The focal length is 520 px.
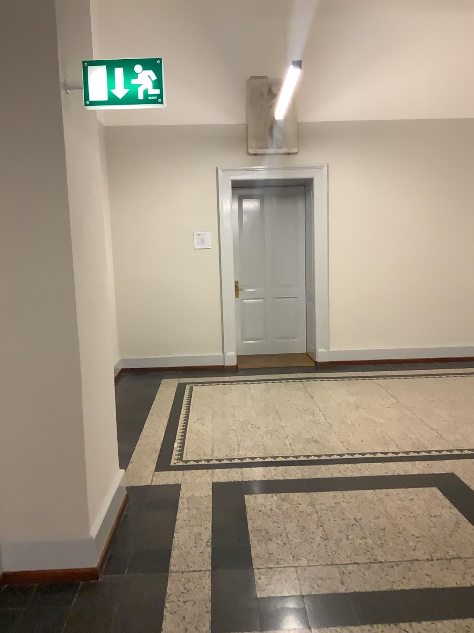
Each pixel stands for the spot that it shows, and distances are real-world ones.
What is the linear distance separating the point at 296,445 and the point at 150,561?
1684 millimetres

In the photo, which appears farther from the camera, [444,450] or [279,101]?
[279,101]

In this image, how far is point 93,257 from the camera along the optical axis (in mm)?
2770

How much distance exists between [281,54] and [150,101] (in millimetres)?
2759

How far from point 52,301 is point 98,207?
30.2 inches

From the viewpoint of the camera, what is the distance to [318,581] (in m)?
2.38

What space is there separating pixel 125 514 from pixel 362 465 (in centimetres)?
162

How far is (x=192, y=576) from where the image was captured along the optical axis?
7.97ft

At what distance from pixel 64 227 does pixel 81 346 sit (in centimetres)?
59

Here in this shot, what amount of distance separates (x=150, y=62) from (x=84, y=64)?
0.33m

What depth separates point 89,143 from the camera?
273 cm

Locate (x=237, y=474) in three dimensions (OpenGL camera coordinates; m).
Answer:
(0.01, -1.09, -3.48)

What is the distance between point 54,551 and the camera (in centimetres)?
247

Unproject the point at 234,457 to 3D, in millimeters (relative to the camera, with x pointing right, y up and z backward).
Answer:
(-10, -1060, -3766)

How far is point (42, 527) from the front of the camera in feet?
8.10

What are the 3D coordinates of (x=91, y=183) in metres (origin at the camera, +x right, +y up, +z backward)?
(-0.76, 0.66, -2.76)

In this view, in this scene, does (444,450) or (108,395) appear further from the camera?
(444,450)

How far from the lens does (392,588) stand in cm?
232

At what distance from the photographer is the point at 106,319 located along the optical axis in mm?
2900

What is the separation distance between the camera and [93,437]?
2617mm

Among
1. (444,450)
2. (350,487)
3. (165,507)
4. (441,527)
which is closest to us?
(441,527)

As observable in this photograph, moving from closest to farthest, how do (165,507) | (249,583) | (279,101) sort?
(249,583) < (165,507) < (279,101)

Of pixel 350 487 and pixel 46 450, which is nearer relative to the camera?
pixel 46 450
